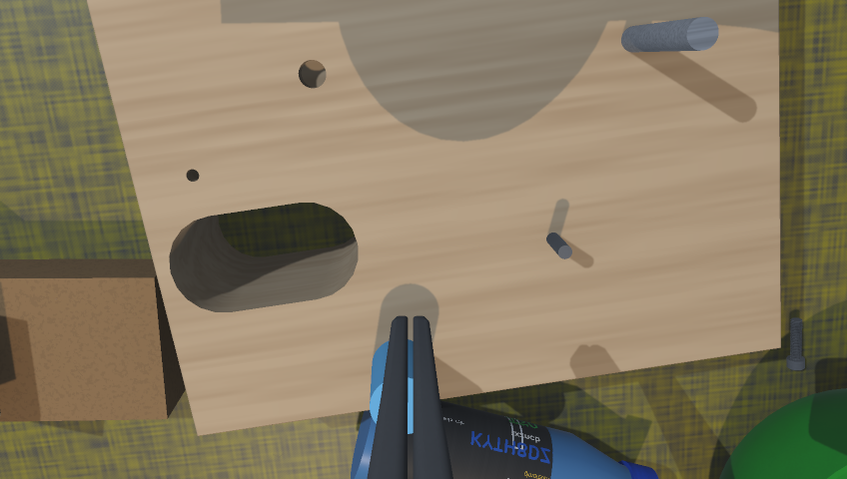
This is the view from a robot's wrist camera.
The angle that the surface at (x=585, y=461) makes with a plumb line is 30°.
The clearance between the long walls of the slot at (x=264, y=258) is 4 cm.
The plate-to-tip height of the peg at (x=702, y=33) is 5 cm.
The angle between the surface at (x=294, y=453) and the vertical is 90°.
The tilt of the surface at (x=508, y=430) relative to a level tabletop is 75°.
